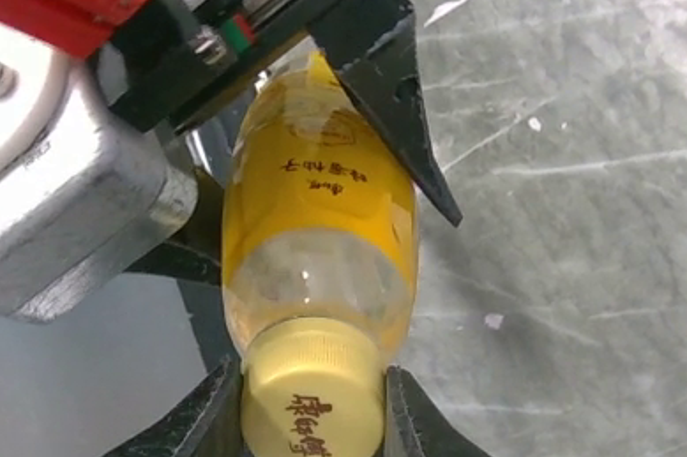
### In image coordinates where y increases downward, which object has the bigger y value: the yellow cap at (315, 373) or the bottle at (318, 209)?
the yellow cap

### If detections are sorted by top-left-origin y in descending order, which comes first, the yellow cap at (315, 373) or the bottle at (318, 209)?
the yellow cap

